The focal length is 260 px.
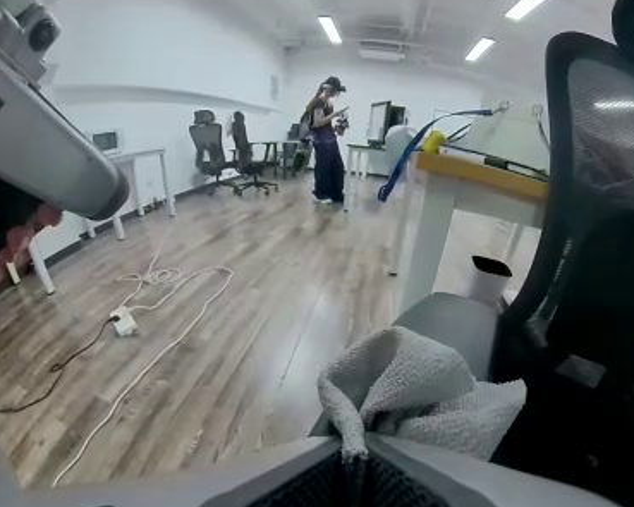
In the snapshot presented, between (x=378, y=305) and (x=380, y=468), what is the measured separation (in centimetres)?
131.4

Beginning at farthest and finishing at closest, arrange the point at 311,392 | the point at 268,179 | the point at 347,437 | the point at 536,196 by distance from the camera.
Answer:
the point at 268,179
the point at 311,392
the point at 536,196
the point at 347,437

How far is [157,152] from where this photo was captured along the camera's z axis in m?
2.626

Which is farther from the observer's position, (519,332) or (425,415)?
(519,332)

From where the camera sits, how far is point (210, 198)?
3.732 m

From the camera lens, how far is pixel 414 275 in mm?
432

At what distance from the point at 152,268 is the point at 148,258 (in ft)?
0.732

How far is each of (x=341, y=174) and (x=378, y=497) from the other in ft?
11.679

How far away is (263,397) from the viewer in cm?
81.0

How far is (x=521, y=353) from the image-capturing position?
0.302 meters

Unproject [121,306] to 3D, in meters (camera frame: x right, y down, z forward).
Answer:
(-1.093, 0.244, 1.279)

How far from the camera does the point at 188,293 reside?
144.2 cm

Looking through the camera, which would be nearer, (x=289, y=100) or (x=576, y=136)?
(x=576, y=136)

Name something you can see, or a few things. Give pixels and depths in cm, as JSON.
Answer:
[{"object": "cloth", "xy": [414, 389], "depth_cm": 9.8}]

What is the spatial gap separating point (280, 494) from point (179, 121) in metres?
4.208

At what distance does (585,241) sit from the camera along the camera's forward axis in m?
0.239

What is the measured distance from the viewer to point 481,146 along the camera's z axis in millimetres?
530

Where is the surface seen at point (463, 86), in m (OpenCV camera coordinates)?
(2.449, -3.124, 3.980)
